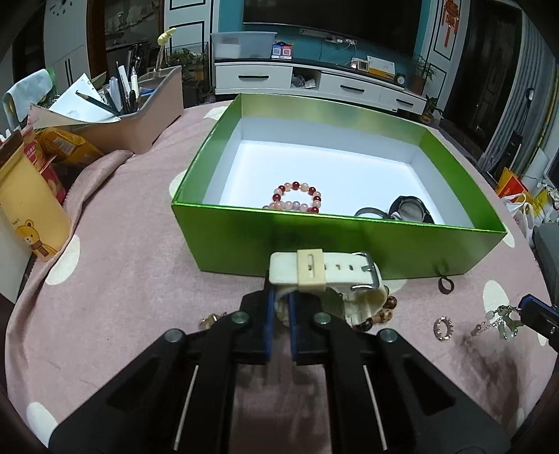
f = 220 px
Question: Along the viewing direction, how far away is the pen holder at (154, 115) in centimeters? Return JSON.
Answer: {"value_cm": 26.3}

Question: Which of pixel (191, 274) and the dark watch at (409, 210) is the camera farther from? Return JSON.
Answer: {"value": "dark watch at (409, 210)"}

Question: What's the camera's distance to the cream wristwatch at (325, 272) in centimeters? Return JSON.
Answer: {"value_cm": 9.9}

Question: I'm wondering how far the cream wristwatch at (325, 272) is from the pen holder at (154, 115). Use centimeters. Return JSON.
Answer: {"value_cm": 33.0}

